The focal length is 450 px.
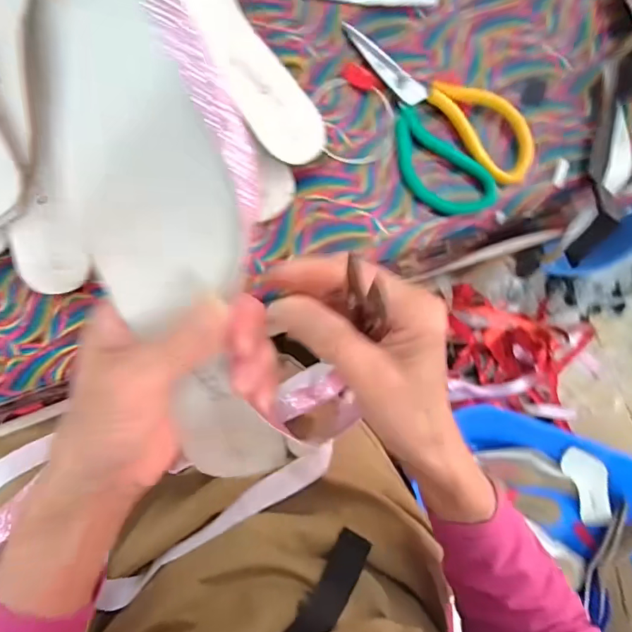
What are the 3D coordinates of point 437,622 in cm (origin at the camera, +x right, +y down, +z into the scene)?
(10.1, 25.5, 37.3)

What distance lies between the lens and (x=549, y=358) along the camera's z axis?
1012mm

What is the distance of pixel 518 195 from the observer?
0.36 meters

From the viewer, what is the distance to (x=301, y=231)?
0.36 meters

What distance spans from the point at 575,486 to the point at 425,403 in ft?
3.15

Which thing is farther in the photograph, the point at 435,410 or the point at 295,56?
the point at 295,56

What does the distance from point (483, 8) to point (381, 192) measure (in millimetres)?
187

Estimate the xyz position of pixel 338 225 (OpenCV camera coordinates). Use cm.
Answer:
(1.9, -7.3, 36.3)

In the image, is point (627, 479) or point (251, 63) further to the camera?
point (627, 479)

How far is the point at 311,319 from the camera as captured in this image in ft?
0.70

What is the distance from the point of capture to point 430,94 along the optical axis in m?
0.37

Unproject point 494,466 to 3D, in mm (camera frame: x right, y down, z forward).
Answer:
(404, 340, 1013)

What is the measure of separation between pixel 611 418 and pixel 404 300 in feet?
3.55

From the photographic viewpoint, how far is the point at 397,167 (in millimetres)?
367

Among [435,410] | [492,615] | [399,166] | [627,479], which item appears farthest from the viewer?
[627,479]

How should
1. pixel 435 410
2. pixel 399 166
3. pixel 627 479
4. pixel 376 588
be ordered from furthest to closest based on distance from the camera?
pixel 627 479 → pixel 399 166 → pixel 376 588 → pixel 435 410

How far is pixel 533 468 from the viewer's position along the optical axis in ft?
3.20

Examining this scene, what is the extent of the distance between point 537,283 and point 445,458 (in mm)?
918

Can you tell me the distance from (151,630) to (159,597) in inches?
0.83

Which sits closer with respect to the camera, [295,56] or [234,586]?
[234,586]

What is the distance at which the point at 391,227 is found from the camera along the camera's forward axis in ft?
1.19

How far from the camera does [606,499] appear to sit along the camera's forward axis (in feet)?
3.12

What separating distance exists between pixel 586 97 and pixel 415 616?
447 millimetres
